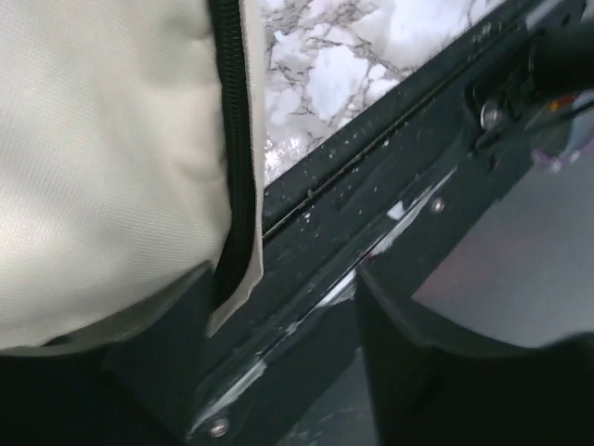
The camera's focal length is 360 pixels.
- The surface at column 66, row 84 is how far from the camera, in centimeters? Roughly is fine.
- Its depth is about 10 centimeters.
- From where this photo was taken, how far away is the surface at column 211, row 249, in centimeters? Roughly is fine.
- Approximately 13 centimeters.
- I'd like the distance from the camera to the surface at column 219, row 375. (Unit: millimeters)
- About 240 millimeters from the camera.
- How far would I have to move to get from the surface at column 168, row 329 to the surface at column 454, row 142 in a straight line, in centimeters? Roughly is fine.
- Around 29 centimeters.
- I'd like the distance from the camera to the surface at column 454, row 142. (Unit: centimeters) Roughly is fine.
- Somewhere near 32 centimeters.
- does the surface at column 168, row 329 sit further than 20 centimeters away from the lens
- no
